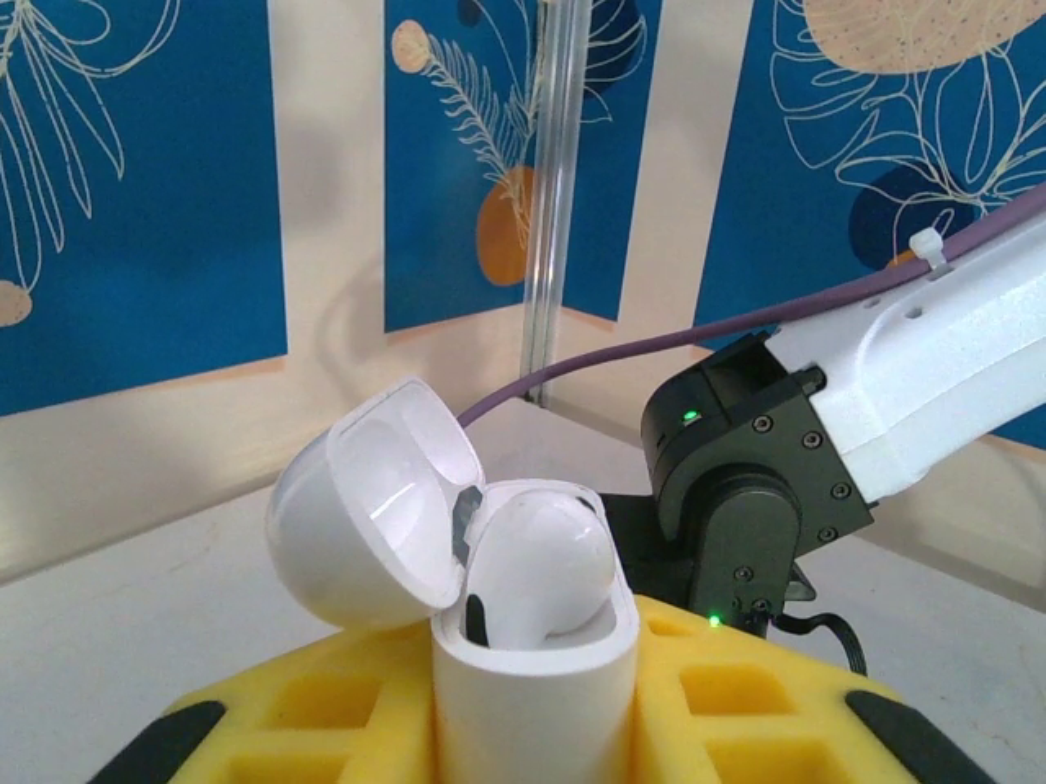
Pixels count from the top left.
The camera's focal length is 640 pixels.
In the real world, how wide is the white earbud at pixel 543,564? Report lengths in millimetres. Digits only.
15
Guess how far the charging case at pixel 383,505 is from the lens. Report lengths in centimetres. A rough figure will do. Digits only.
6
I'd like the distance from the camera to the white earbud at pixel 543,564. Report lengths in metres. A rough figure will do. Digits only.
0.07
